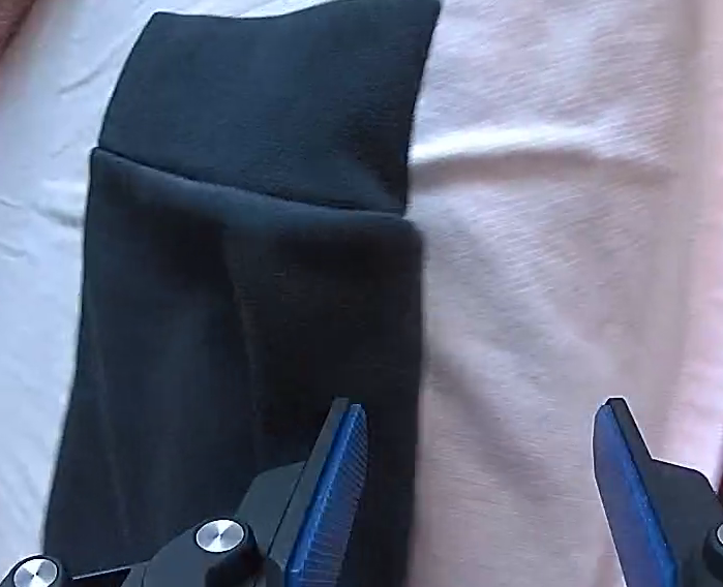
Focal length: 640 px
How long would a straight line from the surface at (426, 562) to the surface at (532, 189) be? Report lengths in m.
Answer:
0.101 m.
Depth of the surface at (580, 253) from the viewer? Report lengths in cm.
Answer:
15.9 cm.
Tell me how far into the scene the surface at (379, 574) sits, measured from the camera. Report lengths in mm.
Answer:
150 mm.
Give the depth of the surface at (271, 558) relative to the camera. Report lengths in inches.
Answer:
3.2 in.
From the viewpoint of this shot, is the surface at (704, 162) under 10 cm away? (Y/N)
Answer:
N.
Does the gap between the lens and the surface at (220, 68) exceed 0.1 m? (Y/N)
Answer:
Y.
